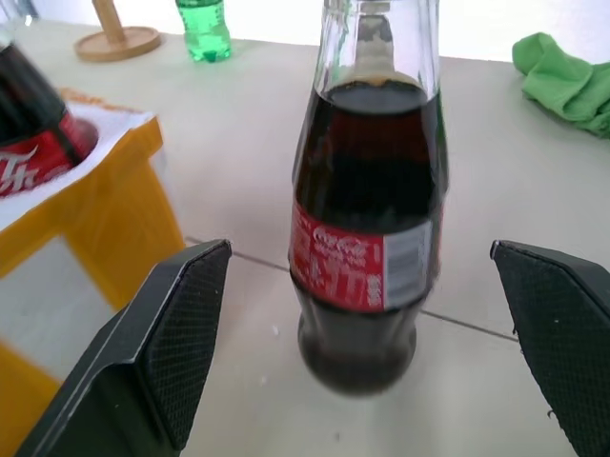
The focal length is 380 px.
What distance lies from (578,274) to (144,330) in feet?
0.26

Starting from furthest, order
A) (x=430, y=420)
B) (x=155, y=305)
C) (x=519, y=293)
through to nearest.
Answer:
(x=430, y=420), (x=519, y=293), (x=155, y=305)

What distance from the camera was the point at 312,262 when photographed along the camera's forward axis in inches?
5.28

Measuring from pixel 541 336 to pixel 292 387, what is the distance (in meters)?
0.14

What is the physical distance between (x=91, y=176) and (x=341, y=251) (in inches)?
3.80

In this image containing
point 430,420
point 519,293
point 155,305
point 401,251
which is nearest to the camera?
point 155,305

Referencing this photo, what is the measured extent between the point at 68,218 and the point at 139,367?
0.10 meters

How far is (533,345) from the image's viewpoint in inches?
3.27

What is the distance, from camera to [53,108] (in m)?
0.14

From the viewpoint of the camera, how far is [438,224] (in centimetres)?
13.5

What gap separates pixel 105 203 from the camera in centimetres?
14.7

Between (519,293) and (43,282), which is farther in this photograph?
(43,282)

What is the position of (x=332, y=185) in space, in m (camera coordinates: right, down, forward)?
(0.010, -0.013, 0.116)

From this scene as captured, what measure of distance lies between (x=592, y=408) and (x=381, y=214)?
2.61 inches

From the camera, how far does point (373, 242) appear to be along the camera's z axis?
11.9 cm

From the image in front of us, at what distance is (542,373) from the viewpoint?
0.08 metres

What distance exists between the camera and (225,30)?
53.4 cm

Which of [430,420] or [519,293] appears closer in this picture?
[519,293]

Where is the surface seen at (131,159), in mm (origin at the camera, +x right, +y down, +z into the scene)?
(-70, -28, 154)

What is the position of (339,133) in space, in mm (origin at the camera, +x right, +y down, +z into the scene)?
(11, -27, 109)

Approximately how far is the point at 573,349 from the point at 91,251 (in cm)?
15.4

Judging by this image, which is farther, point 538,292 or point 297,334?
point 297,334

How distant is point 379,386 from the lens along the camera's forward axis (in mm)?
186
